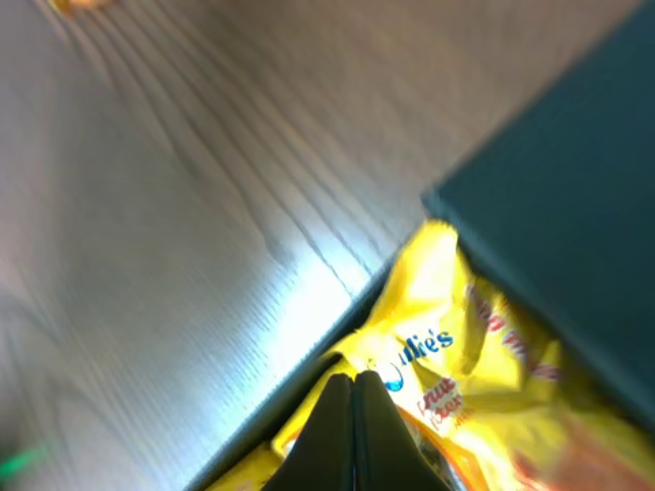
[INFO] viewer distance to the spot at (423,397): 123mm
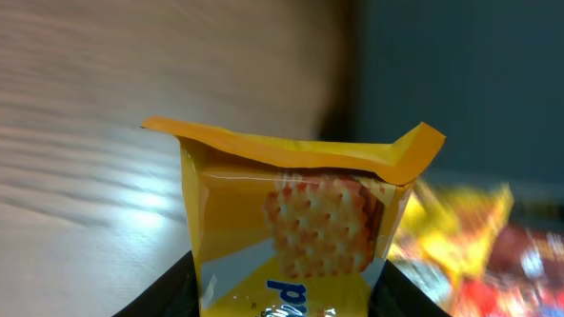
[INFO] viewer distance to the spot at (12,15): 180mm
